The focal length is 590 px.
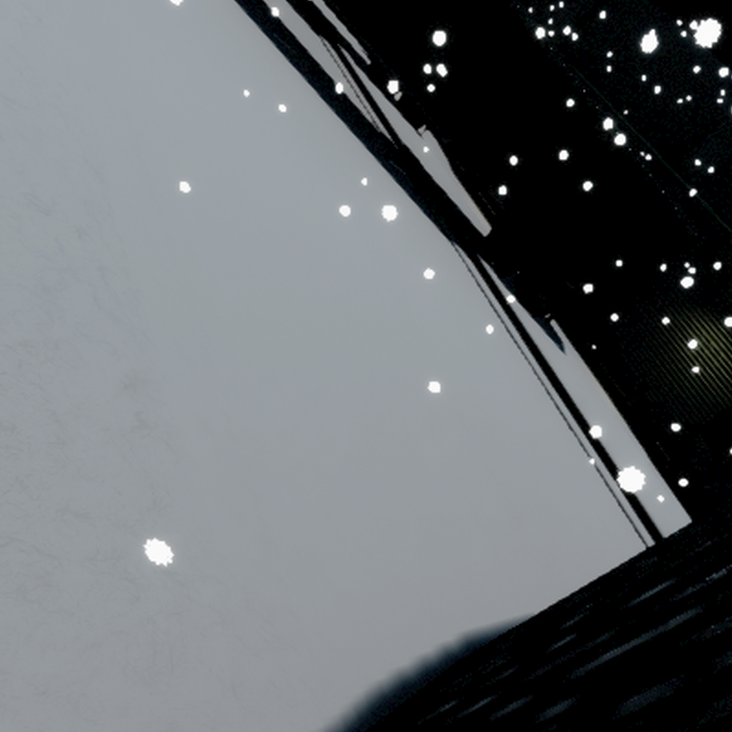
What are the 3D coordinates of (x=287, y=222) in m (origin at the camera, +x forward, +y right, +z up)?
(7.47, -0.90, 1.70)

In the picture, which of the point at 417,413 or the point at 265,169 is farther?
the point at 265,169

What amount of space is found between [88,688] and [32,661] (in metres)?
0.24

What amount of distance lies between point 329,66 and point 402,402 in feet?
44.2

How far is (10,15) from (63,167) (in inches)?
78.7

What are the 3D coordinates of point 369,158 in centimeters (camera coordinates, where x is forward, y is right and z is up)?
(1318, 16, 441)

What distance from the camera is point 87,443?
3.26 meters

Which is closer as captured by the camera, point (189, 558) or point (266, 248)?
point (189, 558)

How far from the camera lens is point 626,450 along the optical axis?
11.9 m

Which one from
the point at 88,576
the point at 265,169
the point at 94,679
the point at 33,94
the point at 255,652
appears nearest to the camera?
the point at 94,679

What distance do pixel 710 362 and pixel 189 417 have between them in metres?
16.0

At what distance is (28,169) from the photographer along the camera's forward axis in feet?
14.8

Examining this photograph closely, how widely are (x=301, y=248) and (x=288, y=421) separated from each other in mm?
3088

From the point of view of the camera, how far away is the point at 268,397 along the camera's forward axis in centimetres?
480

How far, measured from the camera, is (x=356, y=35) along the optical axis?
13.0 metres

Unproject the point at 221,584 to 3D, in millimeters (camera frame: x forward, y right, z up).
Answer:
(3223, -769, -1192)

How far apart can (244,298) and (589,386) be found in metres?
10.3

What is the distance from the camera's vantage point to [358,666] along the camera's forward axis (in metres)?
3.52

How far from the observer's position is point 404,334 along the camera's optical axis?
7798mm

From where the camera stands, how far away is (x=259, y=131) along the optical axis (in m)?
9.02

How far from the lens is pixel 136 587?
9.33ft

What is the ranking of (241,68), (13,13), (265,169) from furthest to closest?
1. (241,68)
2. (265,169)
3. (13,13)

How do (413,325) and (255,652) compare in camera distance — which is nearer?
(255,652)
